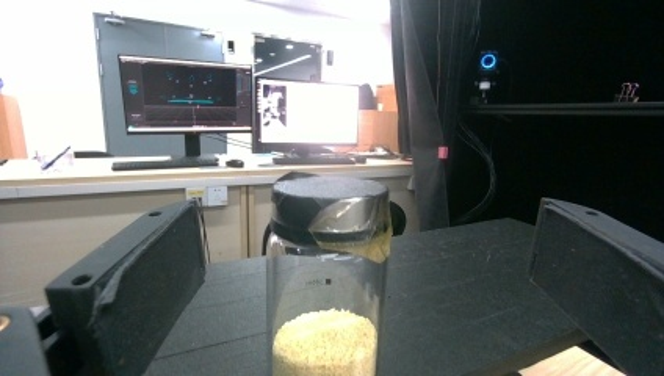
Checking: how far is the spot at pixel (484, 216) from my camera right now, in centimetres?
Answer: 156 cm
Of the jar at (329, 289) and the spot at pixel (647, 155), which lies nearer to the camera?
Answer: the jar at (329, 289)
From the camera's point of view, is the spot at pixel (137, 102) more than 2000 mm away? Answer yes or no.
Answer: no
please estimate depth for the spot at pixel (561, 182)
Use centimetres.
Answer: 128 cm
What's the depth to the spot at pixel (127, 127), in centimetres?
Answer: 157 cm
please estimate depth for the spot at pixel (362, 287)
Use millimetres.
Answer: 145 mm
